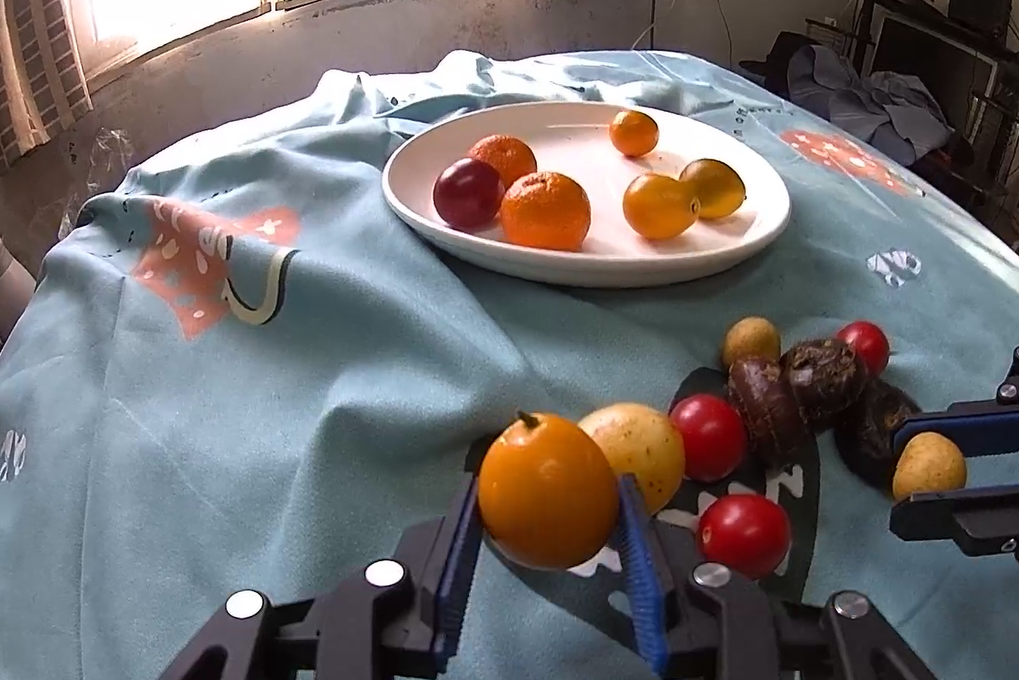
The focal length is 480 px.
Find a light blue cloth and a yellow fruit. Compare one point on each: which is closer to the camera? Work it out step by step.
Light blue cloth: pixel (237, 414), depth ≈ 17.2 cm
Yellow fruit: pixel (639, 449), depth ≈ 13.7 cm
Depths: 13.7 < 17.2
Closer to the camera: yellow fruit
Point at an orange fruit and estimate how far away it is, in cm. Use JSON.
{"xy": [546, 488], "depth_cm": 9.9}
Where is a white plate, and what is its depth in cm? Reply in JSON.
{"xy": [762, 237], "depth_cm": 20.8}
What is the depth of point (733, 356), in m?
0.182
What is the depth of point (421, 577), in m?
0.079
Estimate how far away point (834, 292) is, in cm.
24.1
